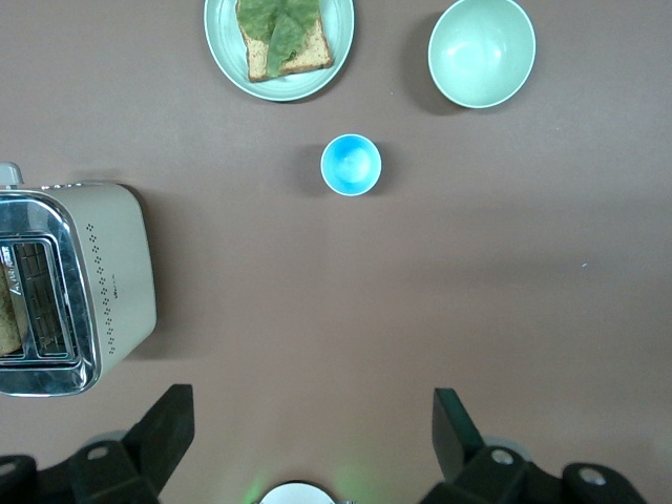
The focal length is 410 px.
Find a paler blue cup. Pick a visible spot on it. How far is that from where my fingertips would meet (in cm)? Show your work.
Where the fingertips would meet: pixel (313, 410), depth ≈ 16.4 cm
Paler blue cup: pixel (351, 163), depth ≈ 57.9 cm
Forward = object depth - fingertip depth = 57.9 - 16.4 = 41.5 cm
Right of the fingertips ≈ 2.7 cm
Down from the fingertips ≈ -19.5 cm
Distance = √(forward² + right² + down²) = √(41.5² + 2.7² + (-19.5)²) = 45.9 cm
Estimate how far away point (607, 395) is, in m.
0.677
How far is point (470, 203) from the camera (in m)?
0.609
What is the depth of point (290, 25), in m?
0.519
